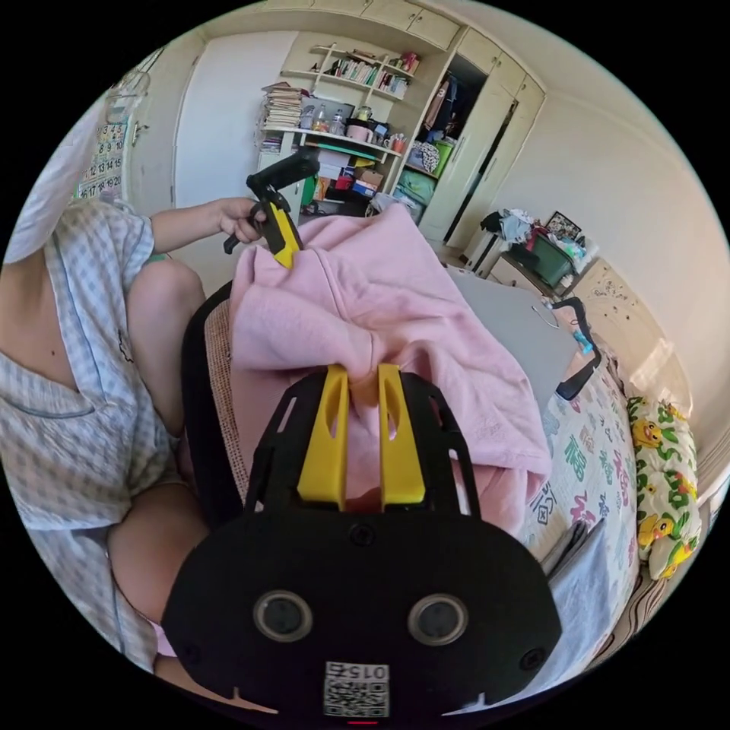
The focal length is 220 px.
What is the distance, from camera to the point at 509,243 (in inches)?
57.17

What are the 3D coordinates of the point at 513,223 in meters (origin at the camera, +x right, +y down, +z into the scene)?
(1.293, -1.262, 1.320)

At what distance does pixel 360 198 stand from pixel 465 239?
1.38m

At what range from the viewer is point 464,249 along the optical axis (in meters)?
2.31

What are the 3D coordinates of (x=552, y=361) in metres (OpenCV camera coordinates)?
(0.599, -0.029, 0.526)

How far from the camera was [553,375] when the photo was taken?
473mm

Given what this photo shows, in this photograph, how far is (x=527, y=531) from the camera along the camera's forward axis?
0.664 ft

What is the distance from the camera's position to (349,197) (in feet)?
5.82

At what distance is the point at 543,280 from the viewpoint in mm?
1371

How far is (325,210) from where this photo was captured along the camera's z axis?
78.32 inches

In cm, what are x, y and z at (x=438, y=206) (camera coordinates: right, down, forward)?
(79.9, -173.5, 181.7)

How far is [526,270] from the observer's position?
4.607 ft

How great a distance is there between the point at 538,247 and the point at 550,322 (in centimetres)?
113.2

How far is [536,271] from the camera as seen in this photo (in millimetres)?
1388
